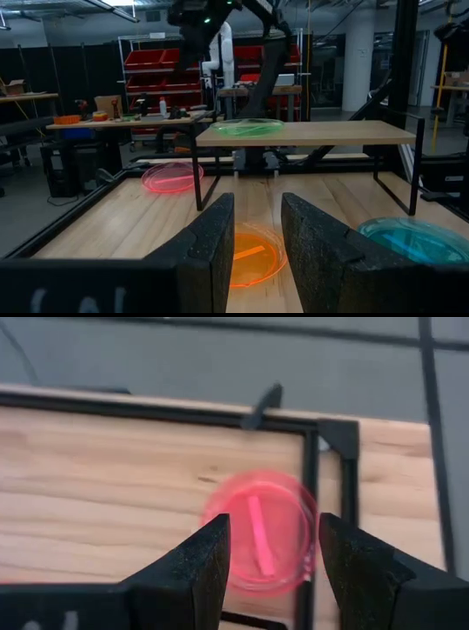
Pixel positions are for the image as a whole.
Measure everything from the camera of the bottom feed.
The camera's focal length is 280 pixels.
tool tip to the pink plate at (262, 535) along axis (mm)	229
